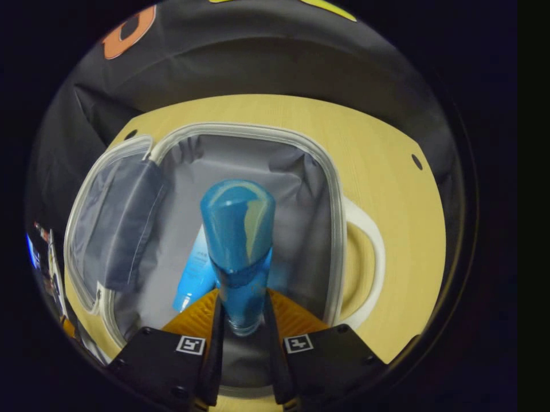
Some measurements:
distance pixel 242,321 and pixel 198,353
A: 2.3 centimeters
B: 6.3 centimeters
C: 3.8 centimeters
Answer:
B
From this vantage point, how far off is pixel 286,301?
A: 29.4 centimeters
B: 18.2 centimeters
C: 7.0 centimeters
D: 11.3 centimeters
Answer:
D
Along the viewing direction, how far away is pixel 198,353?
A: 14.6 centimeters
B: 4.9 centimeters
C: 2.9 centimeters
D: 8.5 centimeters
Answer:
B
Camera distance of pixel 177,331?
A: 23.6 centimeters
B: 6.5 centimeters
C: 15.4 centimeters
D: 10.0 centimeters
Answer:
B
